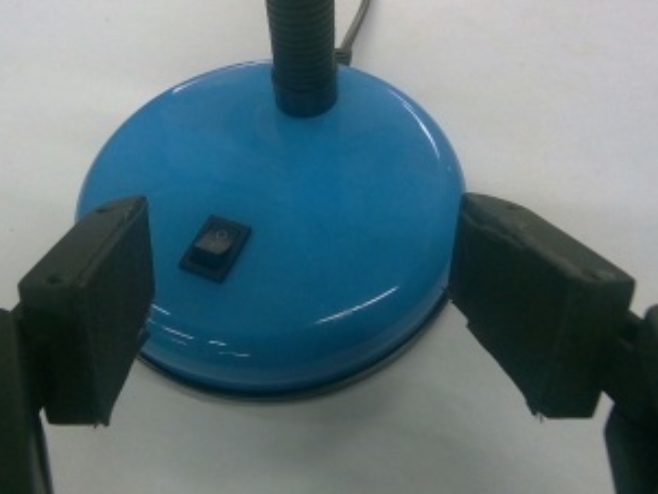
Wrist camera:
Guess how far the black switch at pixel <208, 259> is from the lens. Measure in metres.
0.144
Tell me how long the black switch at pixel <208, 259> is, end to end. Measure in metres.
0.020
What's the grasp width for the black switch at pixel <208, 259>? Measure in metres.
0.014
